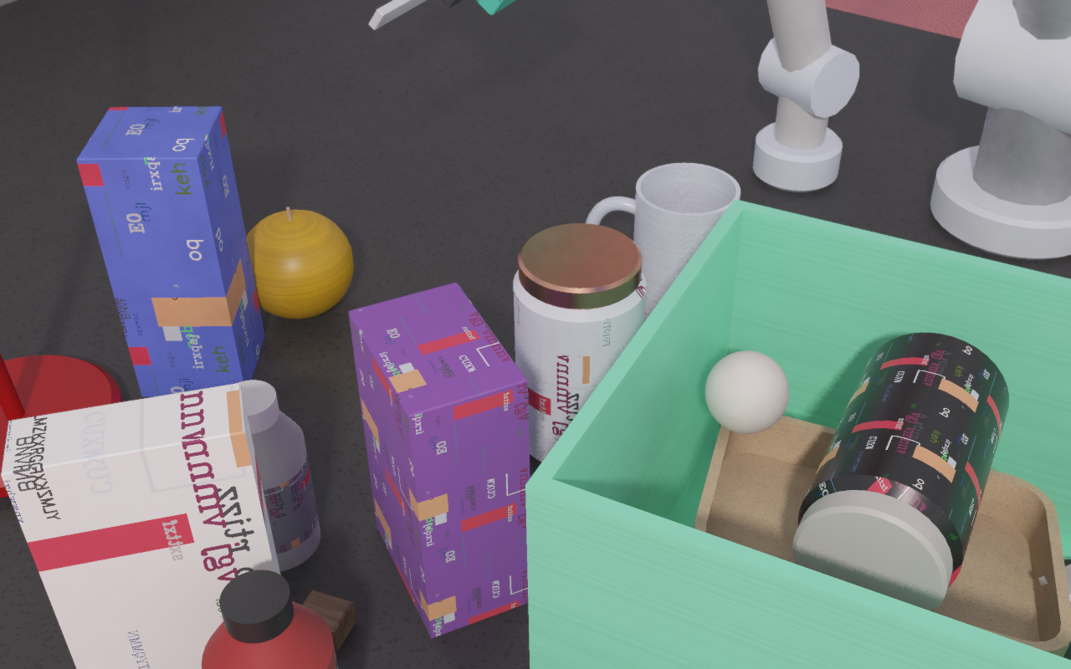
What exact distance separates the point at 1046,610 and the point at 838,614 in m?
0.153

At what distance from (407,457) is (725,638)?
0.176 meters

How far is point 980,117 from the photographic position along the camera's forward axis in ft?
3.703

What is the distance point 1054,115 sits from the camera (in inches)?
34.44

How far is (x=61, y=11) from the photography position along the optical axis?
1.362 meters

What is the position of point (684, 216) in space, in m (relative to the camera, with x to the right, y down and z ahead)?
(0.100, -0.080, 0.806)

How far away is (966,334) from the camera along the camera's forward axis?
2.154 feet

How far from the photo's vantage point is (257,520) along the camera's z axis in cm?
54.7

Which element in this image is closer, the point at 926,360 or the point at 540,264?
the point at 926,360

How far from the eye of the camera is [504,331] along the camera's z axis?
0.871m

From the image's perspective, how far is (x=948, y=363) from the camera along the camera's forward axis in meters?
0.587

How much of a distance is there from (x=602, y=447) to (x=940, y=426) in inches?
6.13

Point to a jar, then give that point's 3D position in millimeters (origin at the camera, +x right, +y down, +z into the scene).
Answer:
(906,470), at (163, 60, 525)

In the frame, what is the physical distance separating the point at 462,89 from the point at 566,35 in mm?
167

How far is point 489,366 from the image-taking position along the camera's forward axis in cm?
58.1

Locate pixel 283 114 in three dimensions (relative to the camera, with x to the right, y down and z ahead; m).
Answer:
(-0.243, -0.212, 1.151)

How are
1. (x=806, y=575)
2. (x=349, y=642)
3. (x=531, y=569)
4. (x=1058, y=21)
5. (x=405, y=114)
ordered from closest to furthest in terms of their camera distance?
(x=806, y=575), (x=531, y=569), (x=349, y=642), (x=1058, y=21), (x=405, y=114)

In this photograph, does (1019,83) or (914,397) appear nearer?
(914,397)
